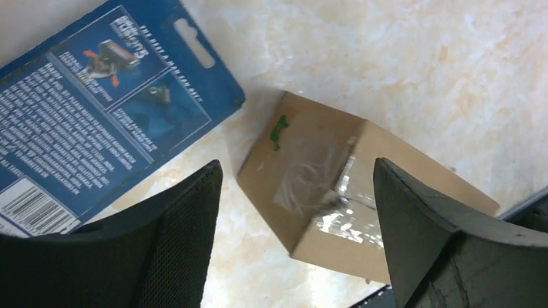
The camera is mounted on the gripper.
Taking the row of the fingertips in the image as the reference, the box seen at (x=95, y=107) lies above it.
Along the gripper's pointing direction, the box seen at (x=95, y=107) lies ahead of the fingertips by 62 mm.
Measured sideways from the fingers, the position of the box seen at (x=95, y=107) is 131 mm left.
